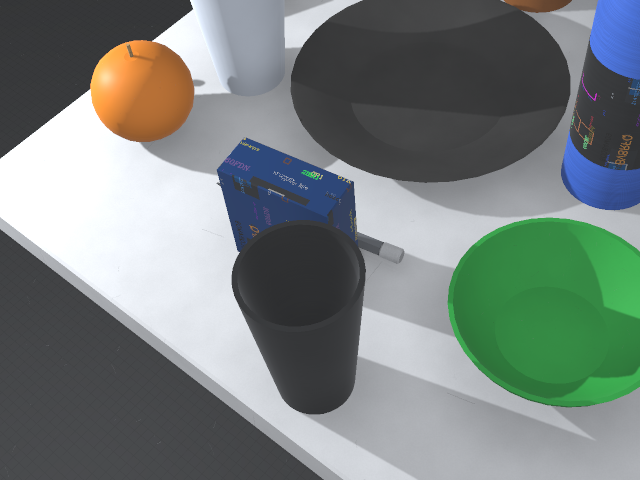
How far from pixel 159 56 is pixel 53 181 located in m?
0.12

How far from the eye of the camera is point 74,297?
4.323ft

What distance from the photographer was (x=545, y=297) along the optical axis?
53.7 cm

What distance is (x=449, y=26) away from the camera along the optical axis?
2.232 feet

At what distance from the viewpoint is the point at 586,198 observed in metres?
0.58

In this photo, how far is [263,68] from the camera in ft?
2.11

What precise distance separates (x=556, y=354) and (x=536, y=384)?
2.5 centimetres

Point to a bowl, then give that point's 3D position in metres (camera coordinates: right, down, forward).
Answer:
(551, 311), at (0.139, 0.043, 0.531)

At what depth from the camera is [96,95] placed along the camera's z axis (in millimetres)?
606

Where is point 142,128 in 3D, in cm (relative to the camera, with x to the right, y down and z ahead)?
(-12.2, -7.7, 60.7)

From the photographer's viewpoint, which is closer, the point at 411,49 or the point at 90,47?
the point at 411,49

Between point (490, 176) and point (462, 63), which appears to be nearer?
point (490, 176)

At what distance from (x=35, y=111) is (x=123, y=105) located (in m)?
1.04

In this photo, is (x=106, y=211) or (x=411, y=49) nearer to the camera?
(x=106, y=211)

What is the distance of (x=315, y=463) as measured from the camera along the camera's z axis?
1.645 feet

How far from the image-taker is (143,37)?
1.66 meters

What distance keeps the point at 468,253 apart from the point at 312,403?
12.7cm

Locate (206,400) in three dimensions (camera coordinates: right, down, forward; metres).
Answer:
(-0.154, 0.218, 1.201)
